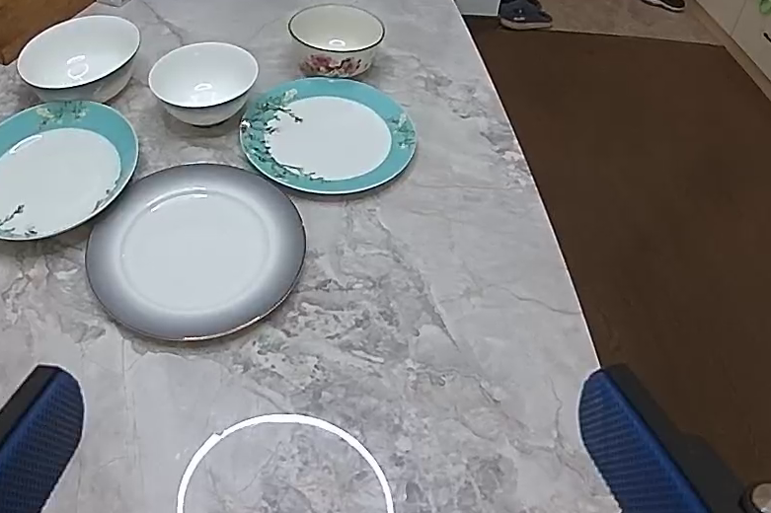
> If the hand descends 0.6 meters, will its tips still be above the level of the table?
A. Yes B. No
B. No
